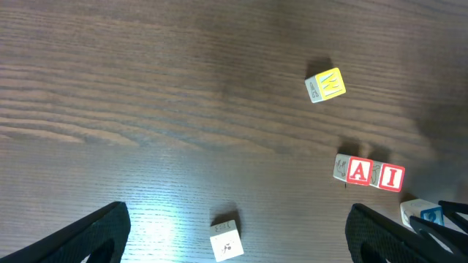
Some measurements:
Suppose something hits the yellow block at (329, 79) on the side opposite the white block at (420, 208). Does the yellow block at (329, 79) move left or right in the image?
right
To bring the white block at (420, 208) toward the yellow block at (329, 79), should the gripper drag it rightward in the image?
no
